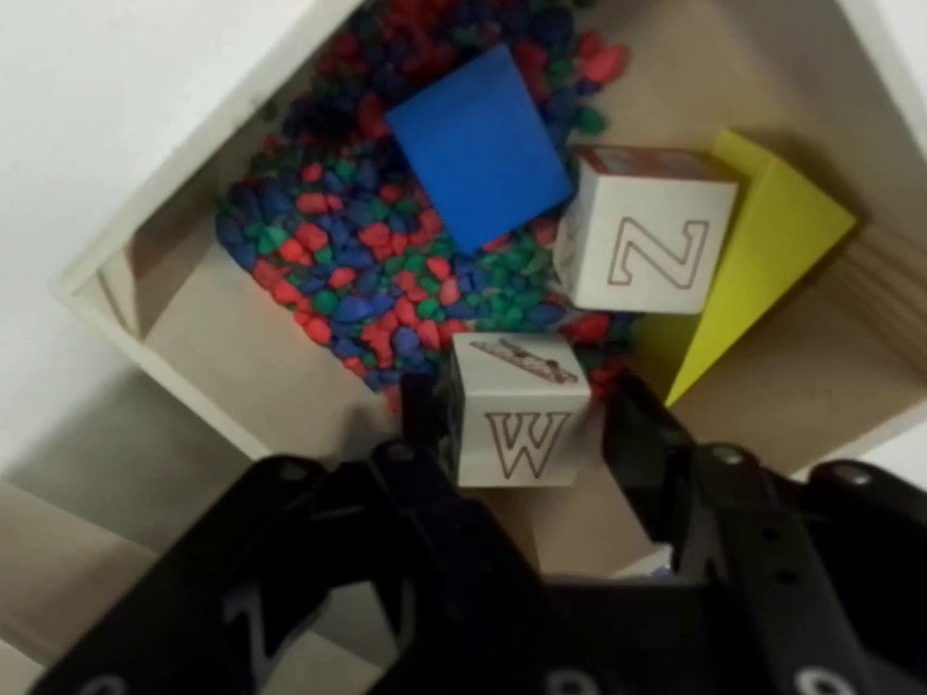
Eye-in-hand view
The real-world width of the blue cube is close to 2.8 cm.
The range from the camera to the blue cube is 15.0 cm.
